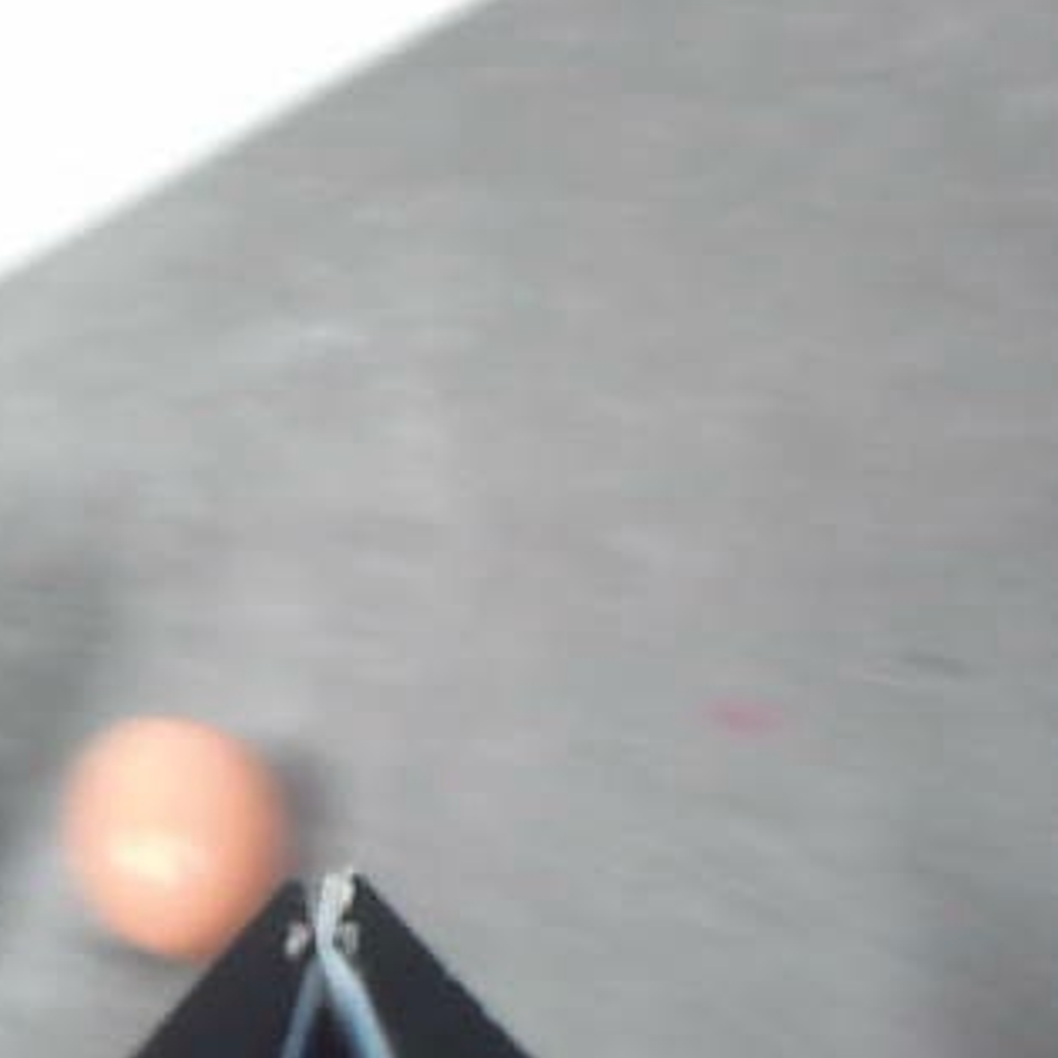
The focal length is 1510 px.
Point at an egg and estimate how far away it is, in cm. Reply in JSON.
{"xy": [176, 807], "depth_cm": 31.8}
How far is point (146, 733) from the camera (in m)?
0.342
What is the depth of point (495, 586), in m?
0.371
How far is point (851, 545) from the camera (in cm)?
31.7
